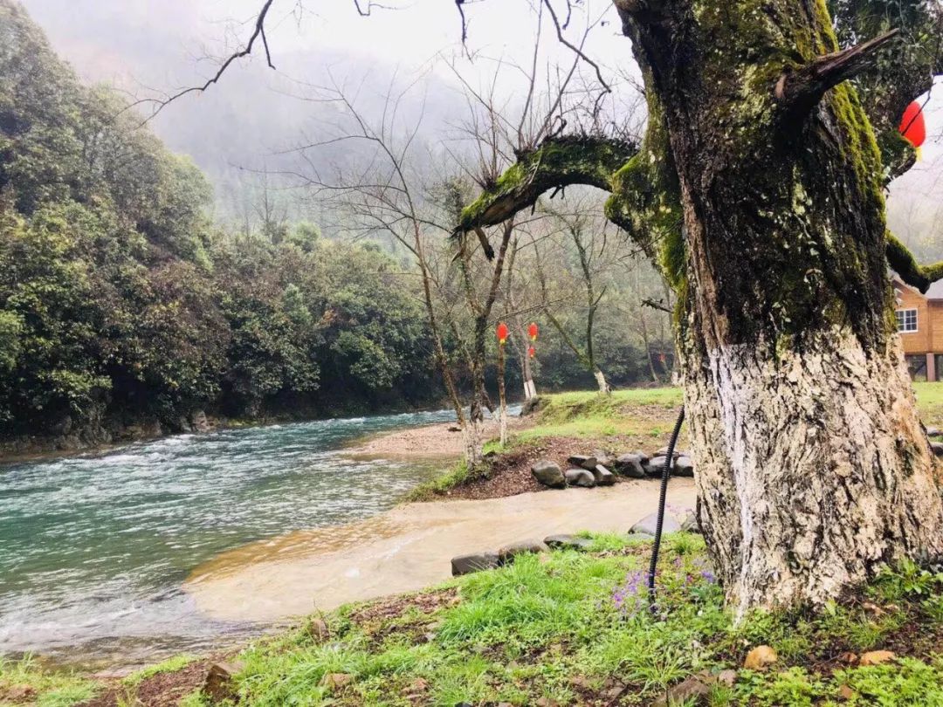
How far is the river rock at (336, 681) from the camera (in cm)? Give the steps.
Opposite edges: (320, 681), (352, 680)
Physical size ≈ 17.8 cm
Size in the image = √((352 − 320)² + (681 − 680)²) = 32 px
Focal length ≈ 560 px
Distance = focal length × physical size ÷ size in the image = 560 × 17.8 ÷ 32 = 311.5 cm
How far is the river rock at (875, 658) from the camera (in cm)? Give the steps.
Opposite edges: (859, 660), (895, 655)
Physical size ≈ 13.9 cm
Size in the image = √((895 − 859)² + (660 − 655)²) = 36 px
Distance = focal length × physical size ÷ size in the image = 560 × 13.9 ÷ 36 = 216.2 cm
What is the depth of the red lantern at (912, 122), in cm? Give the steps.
Opposite edges: (911, 101), (917, 148)
Physical size ≈ 33.3 cm
Size in the image = √((917 − 911)² + (148 − 101)²) = 47 px
Distance = focal length × physical size ÷ size in the image = 560 × 33.3 ÷ 47 = 396.8 cm
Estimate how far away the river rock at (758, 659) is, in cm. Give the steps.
Opposite edges: (743, 667), (776, 652)
Physical size ≈ 14.6 cm
Size in the image = √((776 − 743)² + (667 − 652)²) = 36 px
Distance = focal length × physical size ÷ size in the image = 560 × 14.6 ÷ 36 = 227.1 cm
